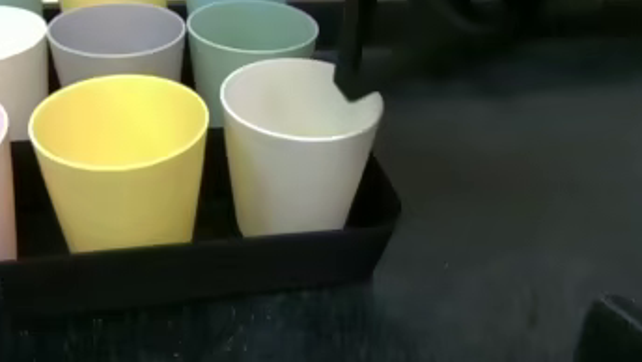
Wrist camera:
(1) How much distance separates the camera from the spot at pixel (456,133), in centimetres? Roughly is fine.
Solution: Roughly 44 cm.
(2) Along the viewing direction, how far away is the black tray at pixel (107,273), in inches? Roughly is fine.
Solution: Roughly 10 in.
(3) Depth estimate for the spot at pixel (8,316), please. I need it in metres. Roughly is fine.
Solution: Roughly 0.25 m.
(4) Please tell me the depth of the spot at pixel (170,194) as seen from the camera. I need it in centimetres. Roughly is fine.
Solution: Roughly 24 cm.
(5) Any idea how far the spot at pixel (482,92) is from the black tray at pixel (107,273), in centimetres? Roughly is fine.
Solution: Roughly 35 cm.
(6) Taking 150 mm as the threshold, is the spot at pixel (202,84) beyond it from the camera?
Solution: Yes.
